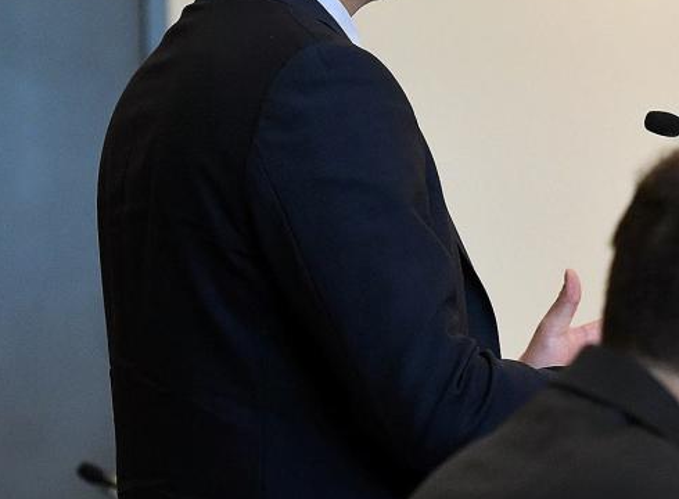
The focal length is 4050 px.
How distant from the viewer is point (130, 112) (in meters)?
3.99

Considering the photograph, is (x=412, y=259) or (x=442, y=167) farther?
(x=442, y=167)

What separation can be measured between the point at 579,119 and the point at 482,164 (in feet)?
0.85

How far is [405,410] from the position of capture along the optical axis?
355 centimetres

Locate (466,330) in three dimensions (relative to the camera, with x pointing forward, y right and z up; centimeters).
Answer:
(379, 12, -8)

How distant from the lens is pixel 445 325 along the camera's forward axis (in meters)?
3.61

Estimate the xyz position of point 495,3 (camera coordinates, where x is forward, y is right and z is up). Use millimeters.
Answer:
(9175, 353, 557)

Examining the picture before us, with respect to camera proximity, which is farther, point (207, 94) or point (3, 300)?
point (3, 300)

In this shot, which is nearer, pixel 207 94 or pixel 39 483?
pixel 207 94

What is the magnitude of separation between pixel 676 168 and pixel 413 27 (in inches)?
252

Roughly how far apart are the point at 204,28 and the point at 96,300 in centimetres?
484

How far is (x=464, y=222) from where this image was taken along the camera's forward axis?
9152 millimetres

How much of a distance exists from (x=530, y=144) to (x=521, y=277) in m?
0.30

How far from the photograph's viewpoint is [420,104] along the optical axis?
9.06 meters

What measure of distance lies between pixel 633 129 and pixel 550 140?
0.20m

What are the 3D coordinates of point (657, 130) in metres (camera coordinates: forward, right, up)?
(4.51, 0.35, 0.13)

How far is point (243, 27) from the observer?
3854 millimetres

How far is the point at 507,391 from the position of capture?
3.64 m

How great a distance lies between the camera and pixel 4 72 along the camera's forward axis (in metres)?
8.66

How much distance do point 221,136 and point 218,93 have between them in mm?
54

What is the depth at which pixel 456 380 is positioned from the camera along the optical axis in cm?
359
